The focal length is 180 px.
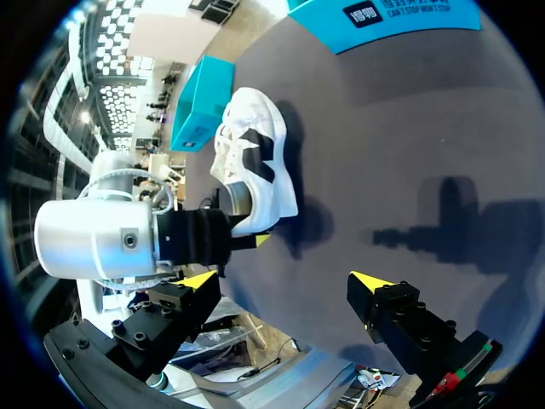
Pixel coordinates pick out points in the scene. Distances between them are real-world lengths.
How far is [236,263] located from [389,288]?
1.736ft

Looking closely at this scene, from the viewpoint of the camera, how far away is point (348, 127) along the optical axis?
10.39 inches

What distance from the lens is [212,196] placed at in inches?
25.44

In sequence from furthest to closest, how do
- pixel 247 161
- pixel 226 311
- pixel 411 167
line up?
pixel 226 311, pixel 247 161, pixel 411 167

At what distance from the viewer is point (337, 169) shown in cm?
28.6

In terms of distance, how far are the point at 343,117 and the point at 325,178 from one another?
11.5cm

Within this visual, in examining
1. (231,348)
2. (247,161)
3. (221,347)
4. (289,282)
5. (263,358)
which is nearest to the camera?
(247,161)

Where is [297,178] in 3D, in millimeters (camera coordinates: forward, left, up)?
(349, -26, 61)

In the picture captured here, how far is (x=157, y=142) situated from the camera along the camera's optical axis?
20.283ft

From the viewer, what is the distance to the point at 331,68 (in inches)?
10.50

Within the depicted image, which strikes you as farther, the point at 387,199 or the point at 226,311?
the point at 226,311

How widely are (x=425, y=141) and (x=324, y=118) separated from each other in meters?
0.182

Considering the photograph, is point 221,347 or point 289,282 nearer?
point 289,282

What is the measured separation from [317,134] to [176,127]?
74.0cm

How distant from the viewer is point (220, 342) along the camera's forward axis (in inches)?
70.90

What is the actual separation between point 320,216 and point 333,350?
0.303m

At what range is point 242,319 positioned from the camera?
7.158ft

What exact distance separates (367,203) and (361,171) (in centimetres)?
5.0

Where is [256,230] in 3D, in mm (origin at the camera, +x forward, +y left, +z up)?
(293, 46, -35)

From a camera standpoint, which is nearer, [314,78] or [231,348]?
[314,78]

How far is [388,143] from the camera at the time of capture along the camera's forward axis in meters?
0.221

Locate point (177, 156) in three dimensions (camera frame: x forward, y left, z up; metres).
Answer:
(3.816, 2.706, 1.342)

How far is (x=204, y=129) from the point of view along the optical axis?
563mm
